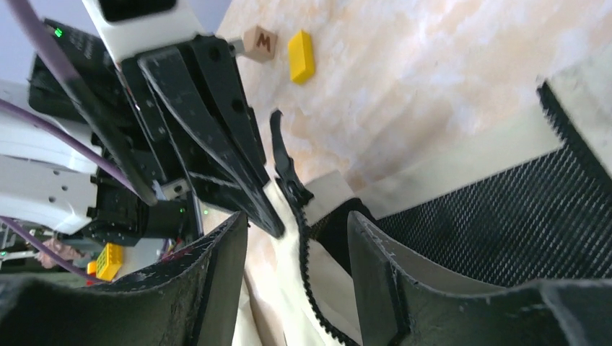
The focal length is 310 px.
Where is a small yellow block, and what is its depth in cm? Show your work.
Pixel: (300, 42)
Endpoints: (299, 32), (303, 82)
Size in pixels = sqrt((303 - 299)**2 + (82 - 32)**2) = 50 px
Real size ~ 5.4 cm
Distance = focal length * real size / size in pixels = 310 * 5.4 / 50 = 33.5 cm
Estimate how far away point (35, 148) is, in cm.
28.6
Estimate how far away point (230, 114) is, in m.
0.188
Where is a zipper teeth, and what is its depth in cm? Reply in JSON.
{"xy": [559, 122], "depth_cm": 14.4}
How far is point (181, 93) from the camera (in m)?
0.178
